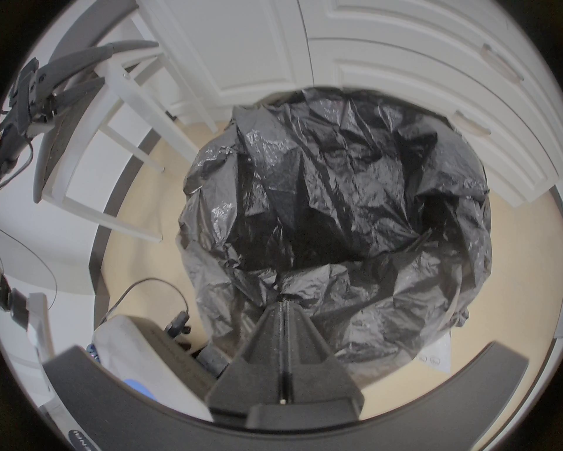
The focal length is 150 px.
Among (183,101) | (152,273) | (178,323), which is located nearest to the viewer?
(178,323)

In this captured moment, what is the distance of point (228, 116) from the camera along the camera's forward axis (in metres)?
0.54

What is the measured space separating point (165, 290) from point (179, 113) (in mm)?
837

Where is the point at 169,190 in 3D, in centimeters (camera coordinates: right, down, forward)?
(-45.9, -14.5, 52.9)

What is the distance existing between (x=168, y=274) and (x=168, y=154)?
61.3 cm

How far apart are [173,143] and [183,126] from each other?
73.3cm

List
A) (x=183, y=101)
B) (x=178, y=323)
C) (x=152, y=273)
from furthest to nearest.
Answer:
1. (x=183, y=101)
2. (x=152, y=273)
3. (x=178, y=323)

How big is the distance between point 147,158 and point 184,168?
8.05 inches

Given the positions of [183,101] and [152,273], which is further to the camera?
[183,101]

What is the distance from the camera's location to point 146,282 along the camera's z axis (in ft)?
1.41

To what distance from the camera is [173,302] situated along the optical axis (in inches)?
14.76

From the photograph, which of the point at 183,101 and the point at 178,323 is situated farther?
the point at 183,101

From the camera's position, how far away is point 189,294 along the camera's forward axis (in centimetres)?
36.9

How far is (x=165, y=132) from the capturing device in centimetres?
19.5

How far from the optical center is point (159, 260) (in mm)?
436

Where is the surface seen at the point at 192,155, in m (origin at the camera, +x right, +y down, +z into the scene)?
(-0.177, -0.141, 0.260)

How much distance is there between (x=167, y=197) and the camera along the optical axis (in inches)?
20.34

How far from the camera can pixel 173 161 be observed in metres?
0.59

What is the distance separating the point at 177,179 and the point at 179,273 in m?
0.38

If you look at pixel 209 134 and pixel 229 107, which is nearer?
pixel 229 107

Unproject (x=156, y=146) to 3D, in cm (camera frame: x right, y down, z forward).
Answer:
(-79.1, -50.3, 72.9)

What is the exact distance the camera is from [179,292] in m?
0.38

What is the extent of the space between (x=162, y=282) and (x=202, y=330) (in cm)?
21.5
